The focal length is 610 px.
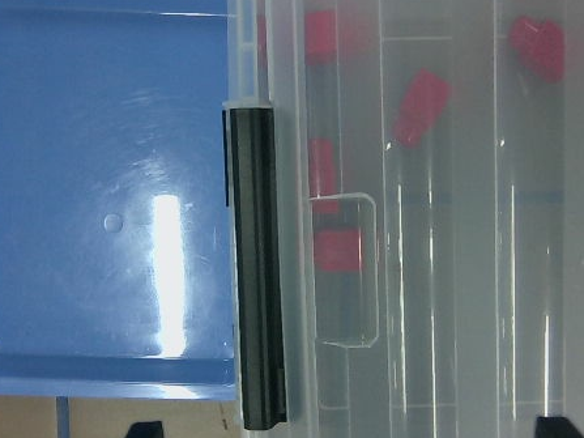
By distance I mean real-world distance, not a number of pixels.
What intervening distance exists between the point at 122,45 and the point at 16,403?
0.314m

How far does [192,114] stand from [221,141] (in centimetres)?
3.2

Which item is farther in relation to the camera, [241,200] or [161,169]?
[161,169]

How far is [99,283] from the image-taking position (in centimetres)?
50.6

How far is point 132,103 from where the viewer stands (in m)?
0.492

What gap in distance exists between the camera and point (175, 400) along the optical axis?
0.516 m

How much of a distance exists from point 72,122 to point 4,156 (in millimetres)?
62

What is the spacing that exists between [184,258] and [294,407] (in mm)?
206

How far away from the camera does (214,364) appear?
50.9cm

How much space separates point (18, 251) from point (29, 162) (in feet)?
0.243

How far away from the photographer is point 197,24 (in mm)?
485

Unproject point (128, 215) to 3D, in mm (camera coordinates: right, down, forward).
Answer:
(-134, -3, 500)

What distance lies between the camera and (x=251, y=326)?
32.0 cm

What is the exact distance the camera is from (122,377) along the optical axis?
1.626ft

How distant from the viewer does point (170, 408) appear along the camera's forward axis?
51.7 centimetres

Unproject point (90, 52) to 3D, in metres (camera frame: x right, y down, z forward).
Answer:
(-0.162, -0.134, 0.489)

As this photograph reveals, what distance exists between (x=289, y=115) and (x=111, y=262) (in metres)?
0.253

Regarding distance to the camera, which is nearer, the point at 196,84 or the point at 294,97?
the point at 294,97

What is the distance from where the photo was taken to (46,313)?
0.509 meters

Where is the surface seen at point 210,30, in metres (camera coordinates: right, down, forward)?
(-0.065, -0.151, 0.485)

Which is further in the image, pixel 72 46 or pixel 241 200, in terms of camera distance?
pixel 72 46
